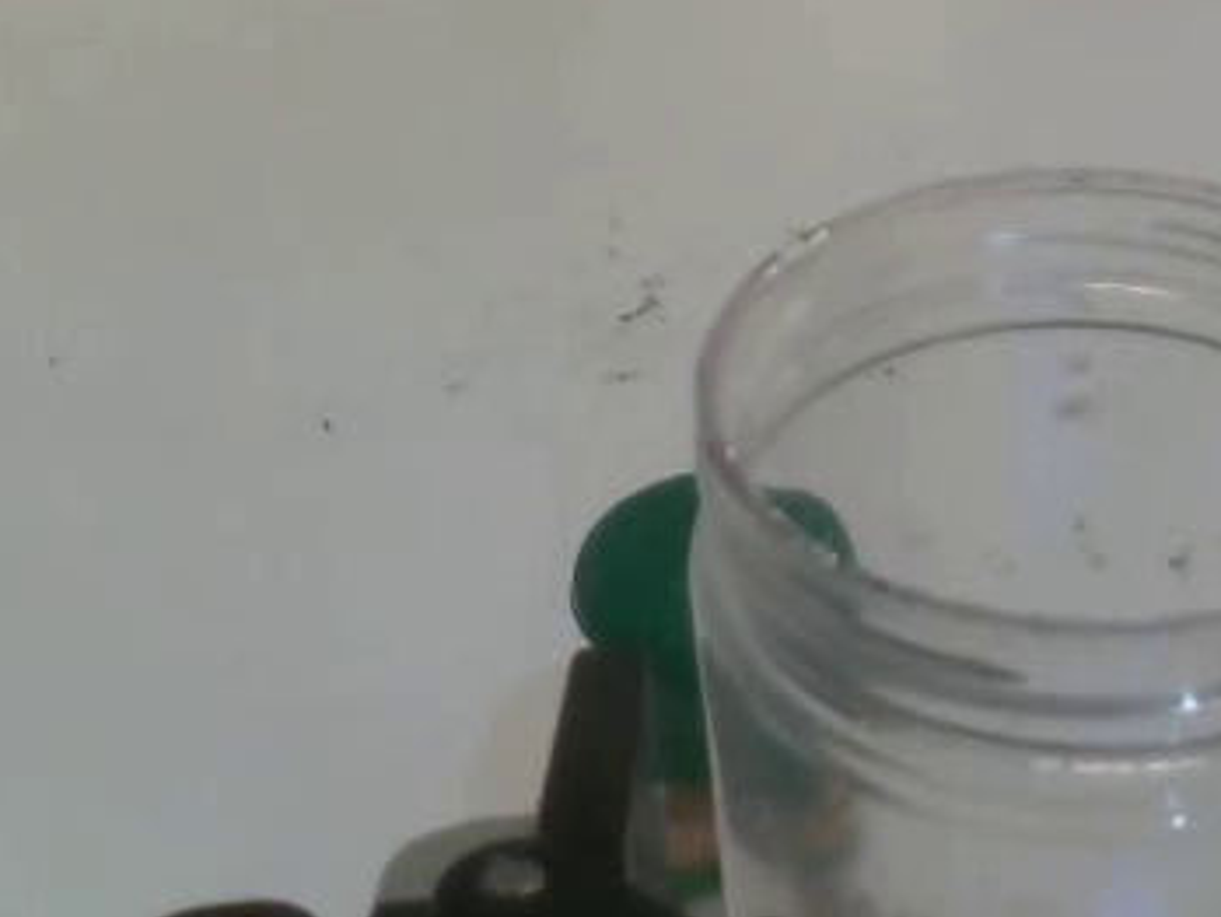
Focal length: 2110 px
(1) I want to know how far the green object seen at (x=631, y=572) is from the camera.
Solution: Somewhere near 26.5 centimetres.
